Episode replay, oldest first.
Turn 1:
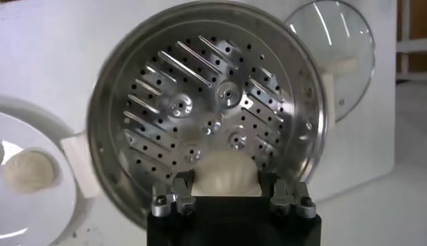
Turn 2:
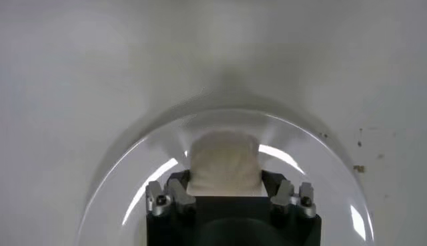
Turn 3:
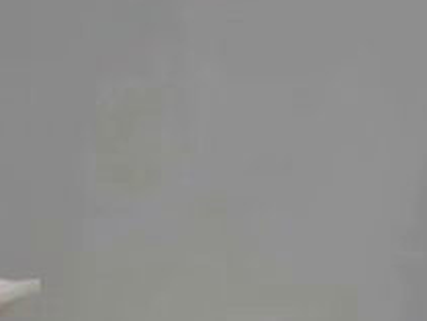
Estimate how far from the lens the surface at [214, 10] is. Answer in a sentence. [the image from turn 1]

Measured from the camera, the surface at [214, 10] is 24.9 cm away.

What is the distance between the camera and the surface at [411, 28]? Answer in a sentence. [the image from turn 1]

Along the camera's viewing axis, the surface at [411, 28] is 114.4 cm out.

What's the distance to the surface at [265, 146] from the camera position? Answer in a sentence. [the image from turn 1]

The range from the camera to the surface at [265, 146] is 34.2 cm.

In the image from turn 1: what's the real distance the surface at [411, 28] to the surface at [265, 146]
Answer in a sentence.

The segment joining the surface at [411, 28] and the surface at [265, 146] has a length of 135.4 cm.

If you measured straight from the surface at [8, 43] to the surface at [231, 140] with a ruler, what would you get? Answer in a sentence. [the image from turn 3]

distance from the surface at [8, 43] to the surface at [231, 140] is roughly 24.5 cm

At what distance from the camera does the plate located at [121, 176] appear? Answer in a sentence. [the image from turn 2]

Judging by eye, the plate located at [121, 176] is 22.4 cm from the camera.

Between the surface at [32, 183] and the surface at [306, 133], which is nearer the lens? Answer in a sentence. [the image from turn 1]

Weighing the surface at [306, 133] against the surface at [32, 183] for camera distance, the nearer is the surface at [306, 133].

